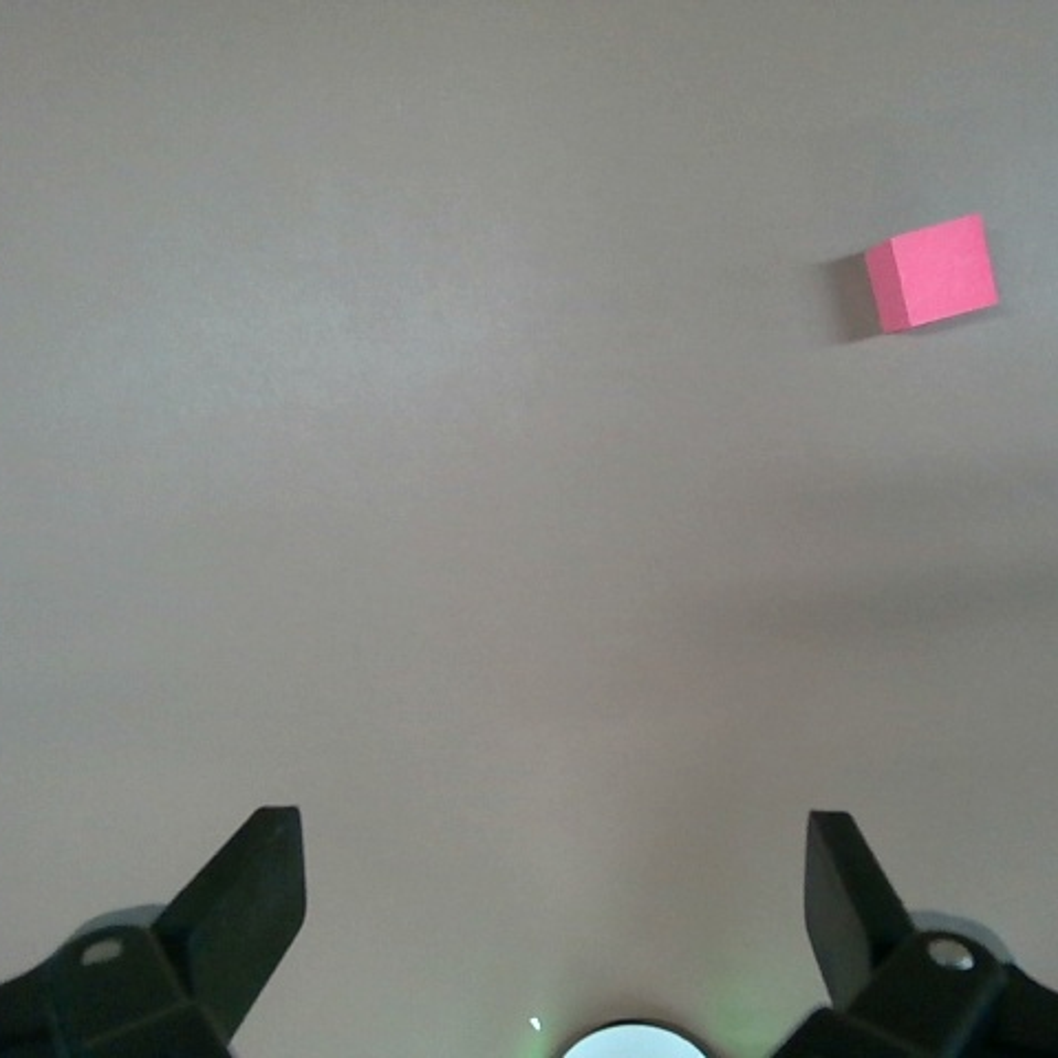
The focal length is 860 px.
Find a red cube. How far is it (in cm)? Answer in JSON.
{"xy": [933, 274], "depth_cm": 55.0}
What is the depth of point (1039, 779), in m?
0.67
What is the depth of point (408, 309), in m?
0.61
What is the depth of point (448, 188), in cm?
59.9
